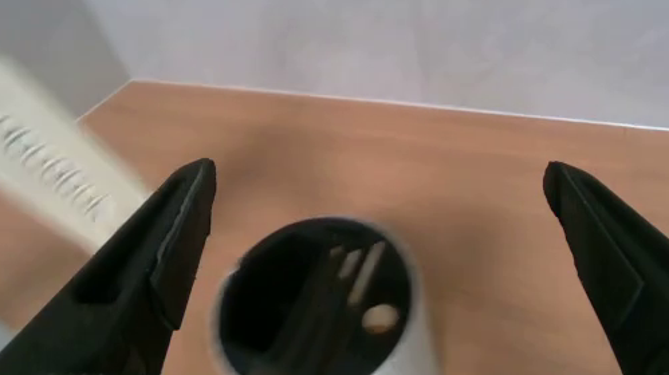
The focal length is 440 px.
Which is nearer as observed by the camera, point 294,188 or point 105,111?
point 294,188

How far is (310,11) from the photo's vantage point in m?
0.727

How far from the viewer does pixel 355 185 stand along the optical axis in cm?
66.2

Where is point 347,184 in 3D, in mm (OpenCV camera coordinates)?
(21, -6, 669)

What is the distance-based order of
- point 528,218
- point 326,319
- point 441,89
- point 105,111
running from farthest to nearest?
point 105,111 > point 441,89 > point 528,218 > point 326,319

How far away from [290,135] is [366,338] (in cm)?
56.8

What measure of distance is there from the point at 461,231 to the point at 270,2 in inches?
19.87

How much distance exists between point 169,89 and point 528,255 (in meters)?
0.901

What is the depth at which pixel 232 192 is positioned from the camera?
28.39 inches

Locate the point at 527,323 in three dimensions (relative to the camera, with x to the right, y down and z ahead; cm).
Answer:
(20.2, 14.2, 44.8)

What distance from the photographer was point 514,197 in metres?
0.568

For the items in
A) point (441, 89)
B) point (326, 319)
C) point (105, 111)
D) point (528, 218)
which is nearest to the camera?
point (326, 319)

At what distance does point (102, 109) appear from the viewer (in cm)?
106.7

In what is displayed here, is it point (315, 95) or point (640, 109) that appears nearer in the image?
point (640, 109)

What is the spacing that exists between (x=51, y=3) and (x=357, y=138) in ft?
2.454

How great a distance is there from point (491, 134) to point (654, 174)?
0.221 meters

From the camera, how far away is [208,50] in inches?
35.85

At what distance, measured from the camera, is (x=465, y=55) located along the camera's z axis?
0.657 metres

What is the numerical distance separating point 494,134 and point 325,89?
1.108 ft

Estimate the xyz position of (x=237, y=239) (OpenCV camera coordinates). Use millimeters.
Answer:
(-140, 75, 640)

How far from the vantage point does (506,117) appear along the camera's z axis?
2.259ft

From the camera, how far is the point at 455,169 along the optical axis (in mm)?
632
